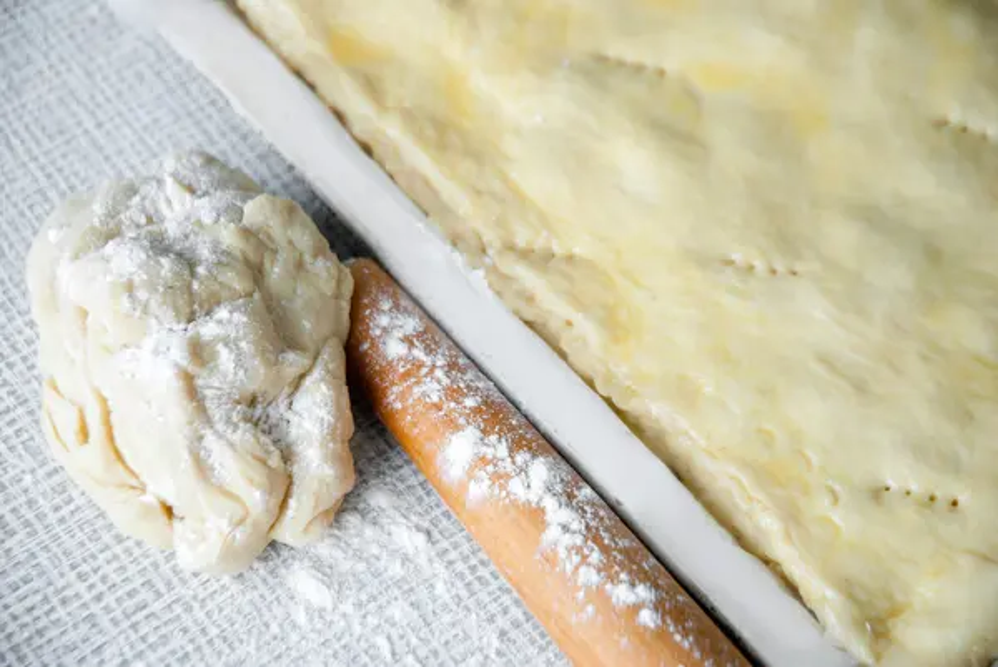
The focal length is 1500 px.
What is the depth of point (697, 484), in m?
0.45
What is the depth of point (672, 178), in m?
0.44
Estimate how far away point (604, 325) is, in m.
0.45
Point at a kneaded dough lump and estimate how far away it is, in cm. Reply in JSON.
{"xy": [195, 360], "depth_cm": 44.7}
